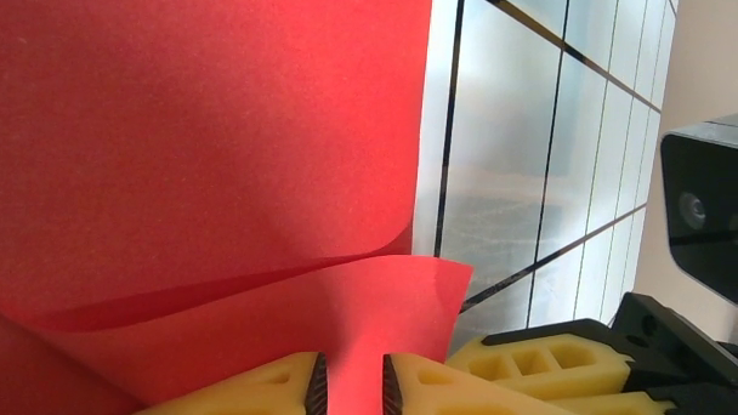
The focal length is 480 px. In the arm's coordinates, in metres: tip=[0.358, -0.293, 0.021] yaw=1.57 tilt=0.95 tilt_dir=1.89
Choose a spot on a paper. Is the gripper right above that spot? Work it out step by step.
Paper: at (205, 87)
Spot straight below the gripper: (315, 358)
Offset right in the image ≈ -0.022 m
Offset up in the image ≈ 0.055 m
Image right, in the arm's axes = (cos(yaw), sin(yaw)) = (cos(1.57), sin(1.57)) = (0.001, 1.000)
Image up, in the arm's axes = (-sin(yaw), cos(yaw)) = (-1.000, 0.001)
Move = offset right × image right + offset up × image up = -0.022 × (0.001, 1.000) + 0.055 × (-1.000, 0.001) = (-0.055, -0.022) m
Goal = tip + move = (0.358, -0.293) + (-0.055, -0.022) = (0.303, -0.315) m
Length of the move = √((-0.055)² + (-0.022)²) = 0.059 m
Lined up (within 0.02 m)? 0.059 ≥ 0.02, so no
